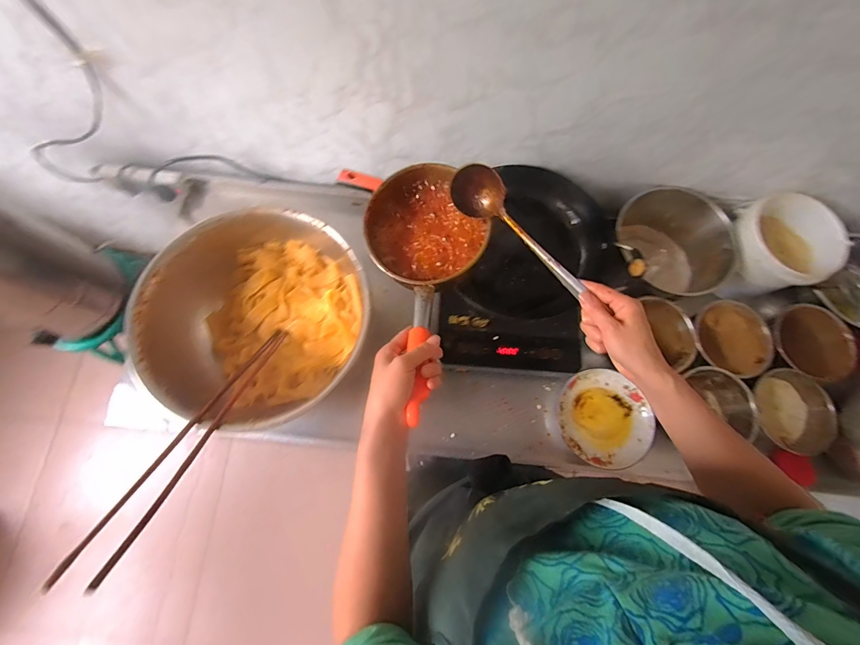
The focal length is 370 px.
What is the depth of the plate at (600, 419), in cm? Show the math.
Endpoints: (606, 368), (606, 470)
Physical span ≈ 20.1 cm
Apparent span = 470 − 368 = 102 px
Depth = focal length × physical span / apparent span = 370 × 20.1 / 102 = 72.9 cm
